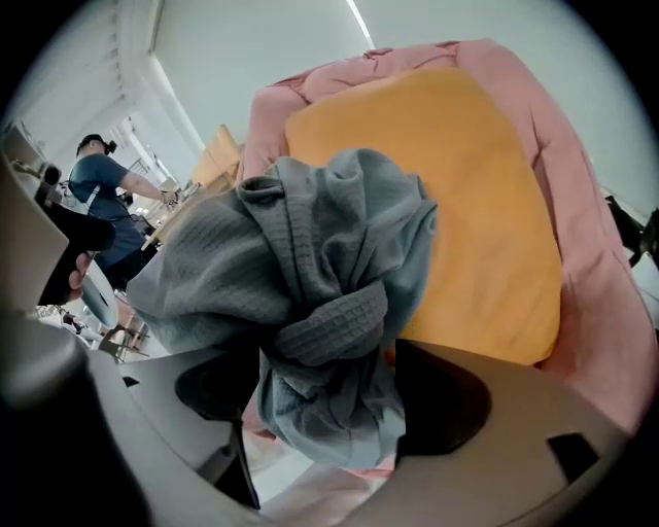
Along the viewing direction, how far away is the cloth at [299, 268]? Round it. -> The cloth at [299, 268] lies at roughly 8 cm from the camera.
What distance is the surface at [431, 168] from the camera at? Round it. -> The distance from the camera to the surface at [431, 168] is 12 cm.
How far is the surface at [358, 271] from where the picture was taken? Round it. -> The surface at [358, 271] appears at a camera distance of 9 cm.
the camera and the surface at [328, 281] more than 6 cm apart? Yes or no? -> yes
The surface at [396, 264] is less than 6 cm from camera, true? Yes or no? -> no
